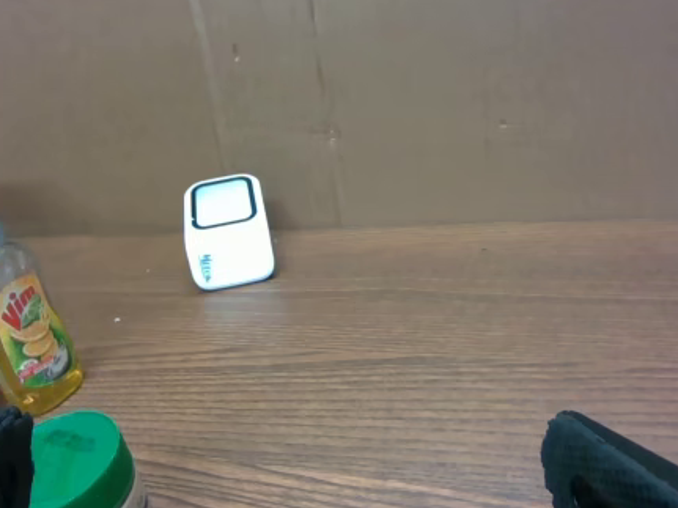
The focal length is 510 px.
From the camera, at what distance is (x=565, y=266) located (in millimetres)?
503

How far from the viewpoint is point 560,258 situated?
0.520 meters

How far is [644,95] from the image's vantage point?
0.516m

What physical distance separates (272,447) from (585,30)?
47.2cm

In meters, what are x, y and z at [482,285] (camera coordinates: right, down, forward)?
(0.133, 0.029, 0.491)

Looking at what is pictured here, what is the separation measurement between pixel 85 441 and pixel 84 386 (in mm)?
197

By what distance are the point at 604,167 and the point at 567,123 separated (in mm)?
63

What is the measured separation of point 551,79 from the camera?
52.8 centimetres

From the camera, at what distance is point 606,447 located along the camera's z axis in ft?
0.266

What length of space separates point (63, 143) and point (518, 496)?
714mm

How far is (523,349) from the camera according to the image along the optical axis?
40.0 cm

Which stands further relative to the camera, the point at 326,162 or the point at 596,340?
the point at 326,162

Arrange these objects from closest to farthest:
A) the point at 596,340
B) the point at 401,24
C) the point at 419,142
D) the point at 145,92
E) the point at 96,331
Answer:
the point at 596,340, the point at 96,331, the point at 401,24, the point at 419,142, the point at 145,92

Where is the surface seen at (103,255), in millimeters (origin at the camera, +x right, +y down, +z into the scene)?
(-323, 2, 673)

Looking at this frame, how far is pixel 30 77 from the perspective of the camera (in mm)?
671

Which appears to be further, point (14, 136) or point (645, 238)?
point (14, 136)

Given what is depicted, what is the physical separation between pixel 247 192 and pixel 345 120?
14.2cm

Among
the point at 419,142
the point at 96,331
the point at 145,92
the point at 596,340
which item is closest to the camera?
the point at 596,340

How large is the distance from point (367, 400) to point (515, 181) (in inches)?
13.11

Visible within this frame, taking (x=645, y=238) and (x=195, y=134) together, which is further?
(x=195, y=134)

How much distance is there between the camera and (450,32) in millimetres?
529

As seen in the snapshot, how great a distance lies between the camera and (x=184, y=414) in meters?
0.375

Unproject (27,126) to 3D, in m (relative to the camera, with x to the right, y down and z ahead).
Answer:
(-0.458, -0.187, 0.711)
